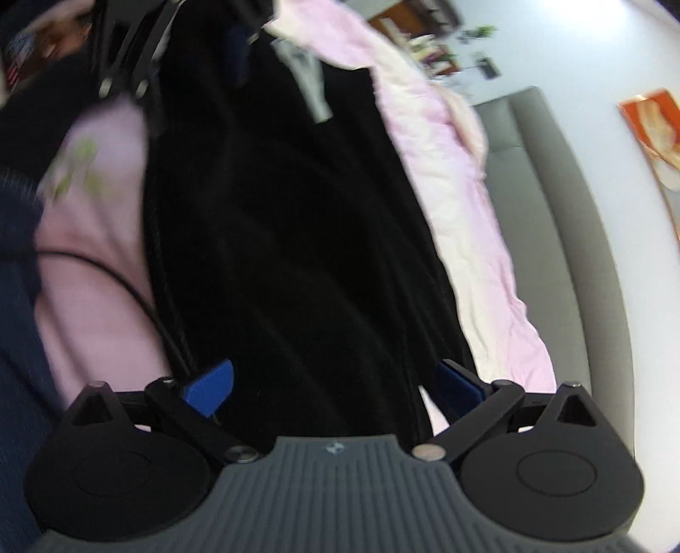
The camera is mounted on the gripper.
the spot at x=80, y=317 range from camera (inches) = 5.9
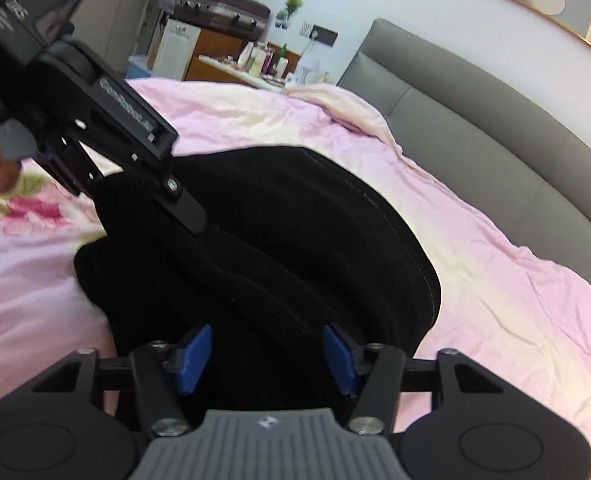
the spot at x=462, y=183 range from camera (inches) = 40.3
